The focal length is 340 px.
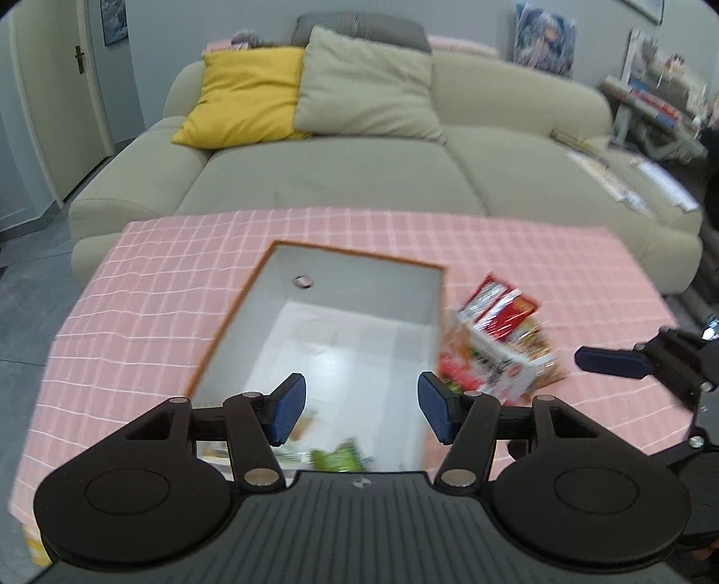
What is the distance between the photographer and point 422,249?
0.552 metres

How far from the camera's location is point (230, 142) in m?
0.819

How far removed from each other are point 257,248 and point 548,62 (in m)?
1.405

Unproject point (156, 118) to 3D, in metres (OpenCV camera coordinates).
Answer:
(-0.893, -0.800, 1.103)

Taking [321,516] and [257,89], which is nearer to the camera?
[321,516]

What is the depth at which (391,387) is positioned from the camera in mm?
384

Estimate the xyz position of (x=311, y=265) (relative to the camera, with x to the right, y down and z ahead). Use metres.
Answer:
(-0.059, -0.043, 0.406)

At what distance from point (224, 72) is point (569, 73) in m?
1.401

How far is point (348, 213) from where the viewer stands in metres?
0.616

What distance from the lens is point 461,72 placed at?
0.978m

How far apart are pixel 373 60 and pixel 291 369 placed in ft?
3.058

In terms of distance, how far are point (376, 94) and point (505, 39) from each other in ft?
2.585

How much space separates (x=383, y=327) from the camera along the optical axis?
44.0cm

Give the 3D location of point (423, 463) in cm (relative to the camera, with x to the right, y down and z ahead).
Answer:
(6.5, 16.9, 31.5)

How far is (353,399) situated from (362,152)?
25.21 inches

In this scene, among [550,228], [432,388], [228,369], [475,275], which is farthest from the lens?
[550,228]

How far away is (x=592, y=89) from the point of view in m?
1.035

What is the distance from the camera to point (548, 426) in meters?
0.072

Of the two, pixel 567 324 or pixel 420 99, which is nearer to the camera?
pixel 567 324

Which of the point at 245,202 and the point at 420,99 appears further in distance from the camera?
the point at 420,99

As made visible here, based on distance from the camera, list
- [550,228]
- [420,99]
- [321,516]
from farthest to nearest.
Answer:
[420,99]
[550,228]
[321,516]

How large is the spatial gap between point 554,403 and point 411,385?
0.309 meters

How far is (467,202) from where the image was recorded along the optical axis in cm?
68.4
